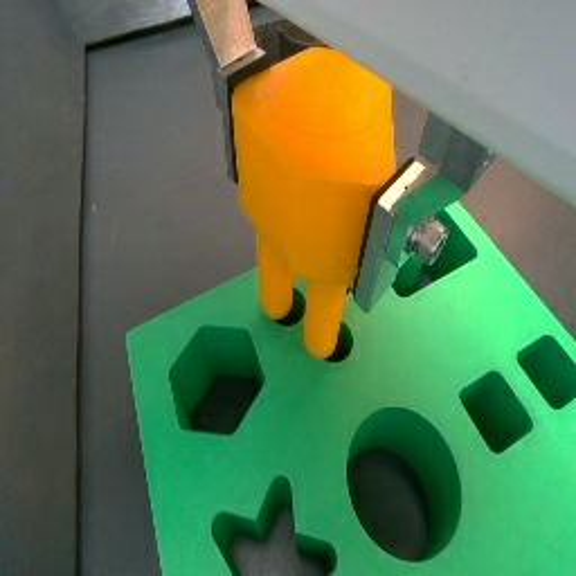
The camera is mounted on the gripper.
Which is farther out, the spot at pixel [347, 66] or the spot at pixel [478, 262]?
the spot at pixel [478, 262]
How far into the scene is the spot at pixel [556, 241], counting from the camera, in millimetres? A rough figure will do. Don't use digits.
two hundred eighty-nine millimetres
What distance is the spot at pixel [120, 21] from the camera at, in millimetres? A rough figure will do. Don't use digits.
four hundred seventy millimetres
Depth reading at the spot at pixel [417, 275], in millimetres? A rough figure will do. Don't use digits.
two hundred forty-six millimetres
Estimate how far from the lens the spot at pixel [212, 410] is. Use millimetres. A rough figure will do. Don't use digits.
two hundred thirty-five millimetres
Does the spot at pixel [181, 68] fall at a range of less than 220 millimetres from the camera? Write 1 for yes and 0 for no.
0
